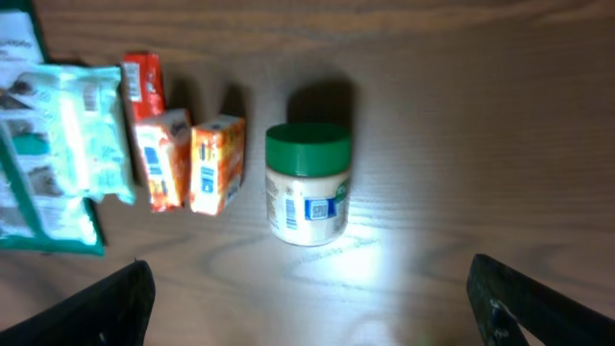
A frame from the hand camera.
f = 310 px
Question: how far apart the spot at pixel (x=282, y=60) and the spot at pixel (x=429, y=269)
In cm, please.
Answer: Around 23.7 cm.

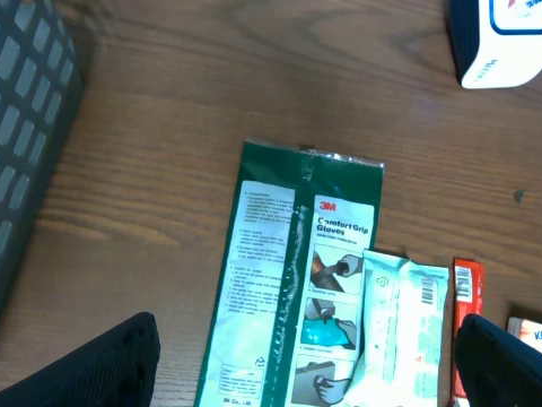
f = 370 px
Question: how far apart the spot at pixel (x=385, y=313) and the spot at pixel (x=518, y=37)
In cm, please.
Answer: Around 29.6 cm.

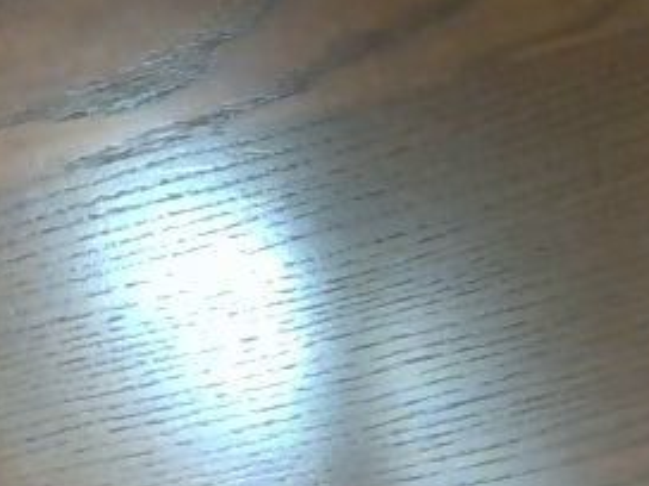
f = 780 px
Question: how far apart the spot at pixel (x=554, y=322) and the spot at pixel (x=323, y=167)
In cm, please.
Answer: Around 8.9 cm.

